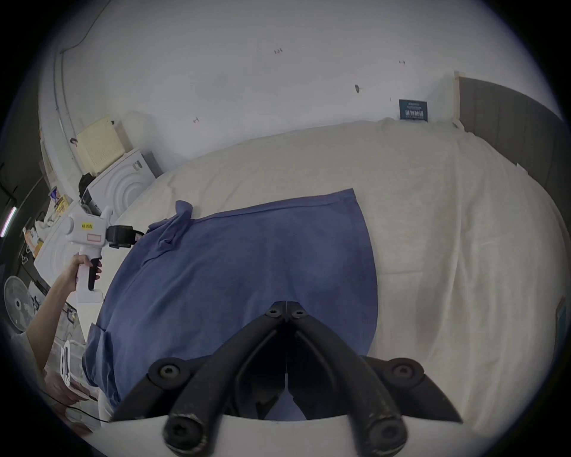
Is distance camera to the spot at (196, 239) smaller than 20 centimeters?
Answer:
no
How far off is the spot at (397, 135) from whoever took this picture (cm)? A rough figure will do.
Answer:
Roughly 43 centimeters from the viewpoint.
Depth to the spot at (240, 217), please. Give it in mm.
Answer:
Depth: 299 millimeters.
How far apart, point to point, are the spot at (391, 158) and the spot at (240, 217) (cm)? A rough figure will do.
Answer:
I'd say 36 centimeters.
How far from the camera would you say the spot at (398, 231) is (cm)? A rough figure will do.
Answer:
Estimated at 19 centimeters.
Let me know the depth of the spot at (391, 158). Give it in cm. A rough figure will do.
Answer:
It's 32 centimeters away.
